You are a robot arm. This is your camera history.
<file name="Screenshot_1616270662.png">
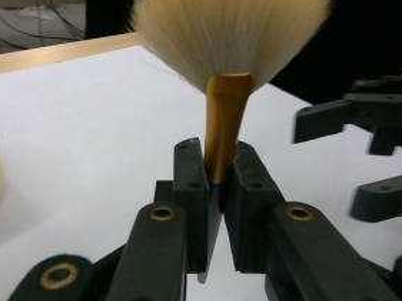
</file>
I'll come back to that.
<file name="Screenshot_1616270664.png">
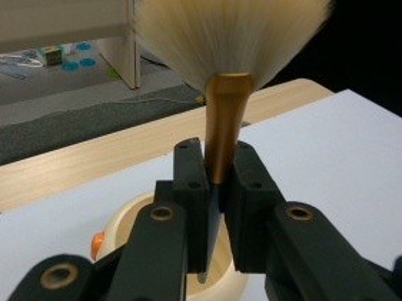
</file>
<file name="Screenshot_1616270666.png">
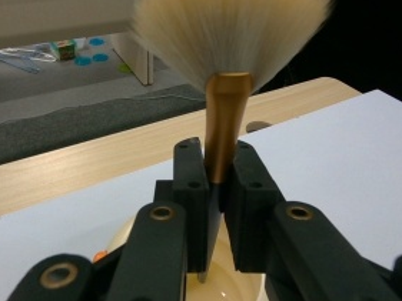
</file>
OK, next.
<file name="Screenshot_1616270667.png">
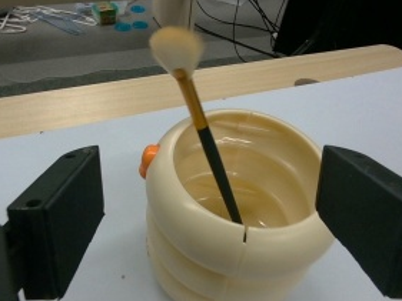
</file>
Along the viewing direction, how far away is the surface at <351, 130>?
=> About 35.1 centimeters.
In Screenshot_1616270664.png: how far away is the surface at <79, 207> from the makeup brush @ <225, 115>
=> About 29.2 centimeters.
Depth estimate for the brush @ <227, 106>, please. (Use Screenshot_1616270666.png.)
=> About 8.2 centimeters.
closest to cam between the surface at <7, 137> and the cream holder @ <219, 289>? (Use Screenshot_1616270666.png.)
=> The cream holder @ <219, 289>.
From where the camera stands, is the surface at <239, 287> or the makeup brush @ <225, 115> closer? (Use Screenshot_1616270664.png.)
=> The makeup brush @ <225, 115>.
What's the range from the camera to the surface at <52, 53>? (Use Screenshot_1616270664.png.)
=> About 188.6 centimeters.
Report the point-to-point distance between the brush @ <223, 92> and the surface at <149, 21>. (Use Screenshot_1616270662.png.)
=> About 2.6 centimeters.
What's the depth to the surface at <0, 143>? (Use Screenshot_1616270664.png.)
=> About 130.6 centimeters.
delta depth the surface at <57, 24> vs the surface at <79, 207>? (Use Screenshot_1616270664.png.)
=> About 100.7 centimeters.
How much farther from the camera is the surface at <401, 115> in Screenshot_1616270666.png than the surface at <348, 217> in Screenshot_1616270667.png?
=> 42.0 centimeters.
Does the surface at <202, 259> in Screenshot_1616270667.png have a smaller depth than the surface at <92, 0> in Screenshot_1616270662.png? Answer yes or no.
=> Yes.
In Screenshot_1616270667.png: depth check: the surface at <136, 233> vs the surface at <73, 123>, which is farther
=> The surface at <73, 123>.
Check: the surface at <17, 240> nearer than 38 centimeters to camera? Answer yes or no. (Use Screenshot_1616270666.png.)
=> Yes.
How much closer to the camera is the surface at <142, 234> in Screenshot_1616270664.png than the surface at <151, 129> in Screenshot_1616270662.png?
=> 30.4 centimeters.
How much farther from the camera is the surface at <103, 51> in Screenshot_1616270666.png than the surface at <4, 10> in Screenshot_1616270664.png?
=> 82.7 centimeters.
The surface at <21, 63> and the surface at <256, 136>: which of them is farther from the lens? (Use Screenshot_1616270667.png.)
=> The surface at <21, 63>.
